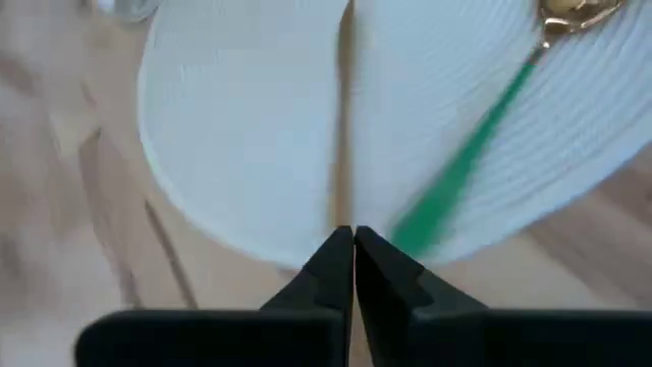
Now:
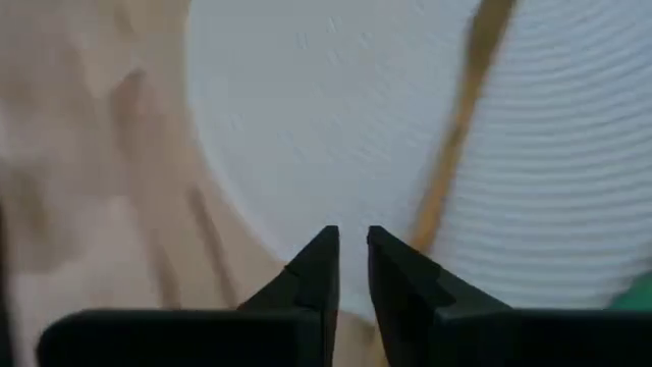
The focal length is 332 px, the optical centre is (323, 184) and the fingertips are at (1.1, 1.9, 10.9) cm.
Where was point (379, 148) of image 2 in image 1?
[288, 143]
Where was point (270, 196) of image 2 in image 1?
[207, 193]
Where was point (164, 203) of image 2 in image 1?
[124, 223]
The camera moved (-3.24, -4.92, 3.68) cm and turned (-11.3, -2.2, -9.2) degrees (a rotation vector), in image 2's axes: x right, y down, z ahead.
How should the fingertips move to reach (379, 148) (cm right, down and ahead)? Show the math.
Same point in image 1: (288, 143)
Lens distortion: small
Without the rotation = (288, 143) rotated by (11.3, 2.2, 9.2) degrees = (312, 70)
Shift in y = 70 − 148 = -78 px
Pixels from centre = 70 − 184 = -114 px
Depth = (focal length × move down − pixels from centre × move ahead) / shift = (332 × (-4.92) − (-114) × 3.68) / (-78) = (-1633.44 − (-419.52)) / (-78) = -1213.92 / (-78) = 15.6 cm
Right of the camera = (x − centre x) × depth / focal length = (379 − 323) × 15.6 / 332 = 2.6 cm
Down from the camera = (y − centre y) × depth / focal length = (148 − 184) × 15.6 / 332 = -1.7 cm
From the fingertips = (right, down, depth) − fingertips = (2.6, -1.7, 15.6) − (1.1, 1.9, 10.9) = (1.5, -3.6, 4.7) cm
Between the fingers? no
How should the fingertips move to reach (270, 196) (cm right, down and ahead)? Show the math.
Same point in image 1: (207, 193)
Lens distortion: small
Without the rotation = (207, 193) rotated by (11.3, 2.2, 9.2) degrees = (224, 110)
Shift in y = 110 − 196 = -86 px
Pixels from centre = 110 − 184 = -74 px
Depth = (focal length × move down − pixels from centre × move ahead) / shift = (332 × (-4.92) − (-74) × 3.68) / (-86) = (-1633.44 − (-272.32)) / (-86) = -1361.12 / (-86) = 15.8 cm
Right of the camera = (x − centre x) × depth / focal length = (270 − 323) × 15.8 / 332 = -2.5 cm
Down from the camera = (y − centre y) × depth / focal length = (196 − 184) × 15.8 / 332 = 0.6 cm
From the fingertips = (right, down, depth) − fingertips = (-2.5, 0.6, 15.8) − (1.1, 1.9, 10.9) = (-3.6, -1.3, 4.9) cm
Between the fingers? no
